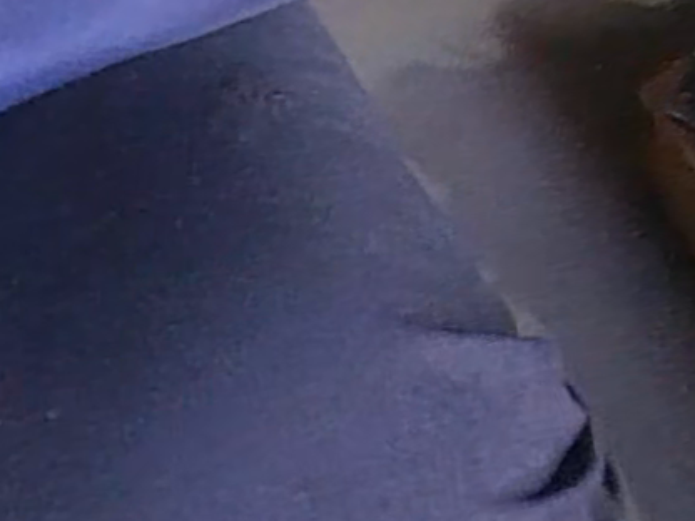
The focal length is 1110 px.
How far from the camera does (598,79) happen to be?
2.864 feet

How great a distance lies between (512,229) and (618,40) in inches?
6.96

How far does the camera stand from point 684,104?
0.606 m

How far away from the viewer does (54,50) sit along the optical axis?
202 millimetres

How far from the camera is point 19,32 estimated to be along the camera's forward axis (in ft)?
0.653

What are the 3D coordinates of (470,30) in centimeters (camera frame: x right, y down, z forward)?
(9.8, -18.3, 87.8)

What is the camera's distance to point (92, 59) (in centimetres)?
20.4

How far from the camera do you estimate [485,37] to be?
2.893ft

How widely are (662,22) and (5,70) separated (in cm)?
74.3

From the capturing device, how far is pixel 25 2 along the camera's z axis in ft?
0.652

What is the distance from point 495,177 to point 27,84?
0.673 meters

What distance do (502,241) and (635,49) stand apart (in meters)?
0.184

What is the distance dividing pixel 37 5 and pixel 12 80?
14 millimetres

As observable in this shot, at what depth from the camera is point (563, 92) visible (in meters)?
0.876

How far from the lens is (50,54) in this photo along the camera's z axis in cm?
20.2

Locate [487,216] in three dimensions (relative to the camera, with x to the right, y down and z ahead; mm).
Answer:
(106, -34, 839)

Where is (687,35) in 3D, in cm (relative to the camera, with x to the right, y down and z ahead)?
(25.7, -17.0, 82.7)

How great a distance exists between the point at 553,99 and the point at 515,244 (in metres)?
0.125
